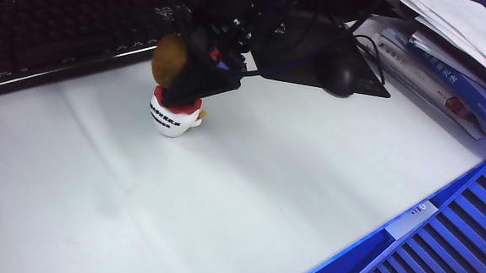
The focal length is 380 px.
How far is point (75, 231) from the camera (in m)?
0.319
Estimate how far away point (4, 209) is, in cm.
31.2
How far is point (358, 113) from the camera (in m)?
0.599
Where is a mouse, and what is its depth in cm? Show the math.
Position in the image: (336, 68)
Edge pixels: (315, 71), (357, 74)
Apparent span = sqrt((357 - 315)^2 + (74 - 71)^2) = 42 px
Physical span: about 6.6 cm
Depth = focal length * physical span / apparent span = 380 * 6.6 / 42 = 59.7 cm
